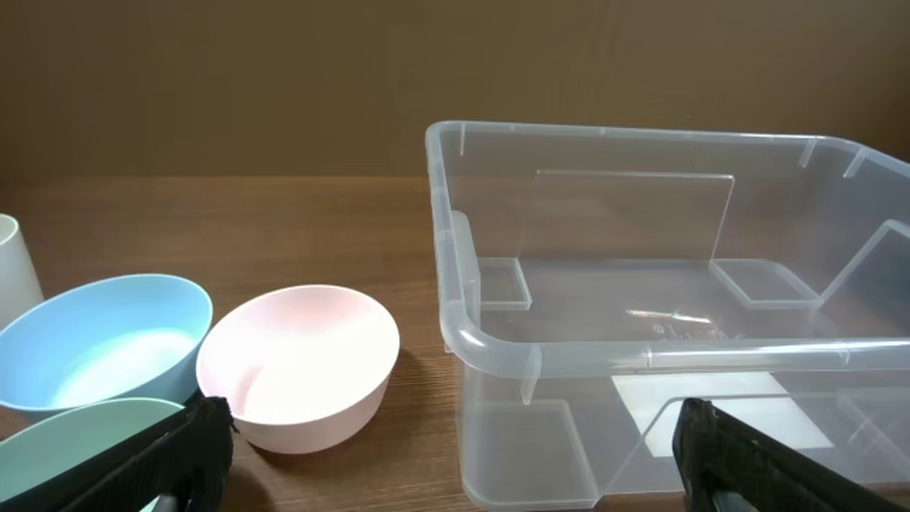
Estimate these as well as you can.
the pink bowl located at (299, 353) left/right from fingers ... 11.2 cm to the left.
approach-axis distance from fingertips to the light blue bowl located at (103, 343) ... 19.6 cm.
the container located at (674, 263) fingertip range ... 43.0 cm.
the light blue bowl located at (103, 343) sideways distance from gripper ... 25.3 cm to the left.
forward gap from the fingertips along the gripper's pointing direction to the pink bowl located at (299, 353) ... 19.5 cm.
